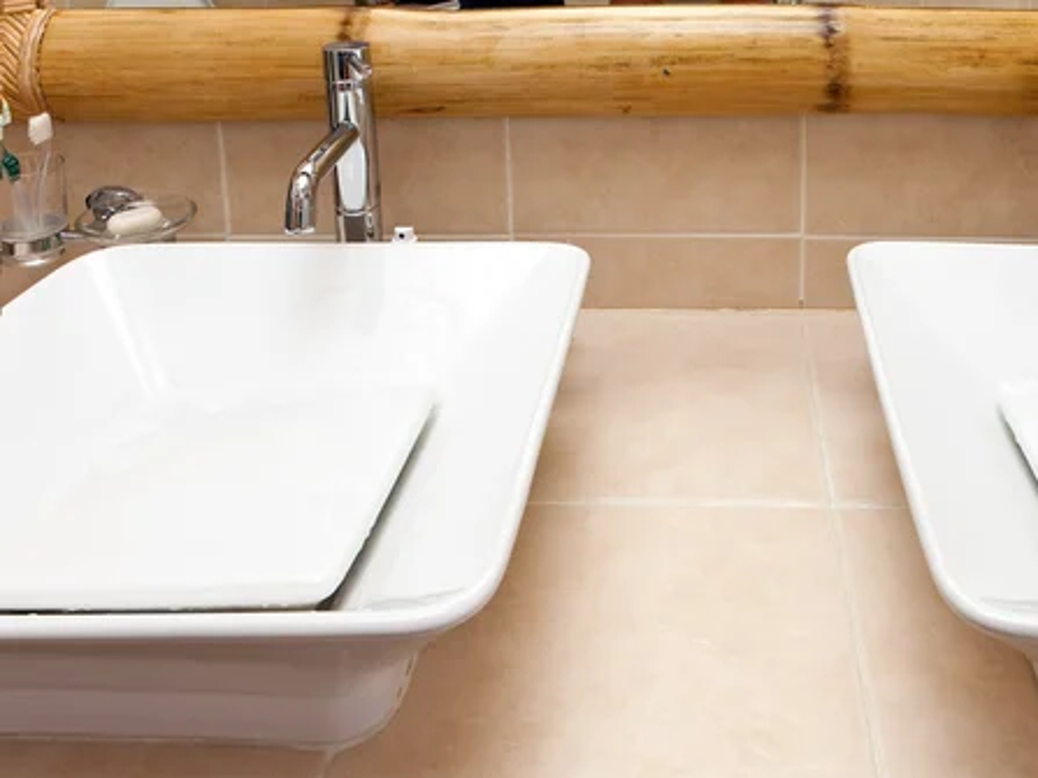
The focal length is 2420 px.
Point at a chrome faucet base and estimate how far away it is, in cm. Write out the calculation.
Pixel: (342, 152)
Endpoints: (340, 240), (354, 42)
Apparent size = √((354 − 340)² + (240 − 42)²) = 198 px
Actual size ≈ 17.6 cm
Depth = focal length × actual size / apparent size = 2420 × 17.6 / 198 = 215.1 cm
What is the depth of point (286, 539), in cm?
174.5
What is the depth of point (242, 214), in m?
2.318
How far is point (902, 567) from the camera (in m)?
1.860
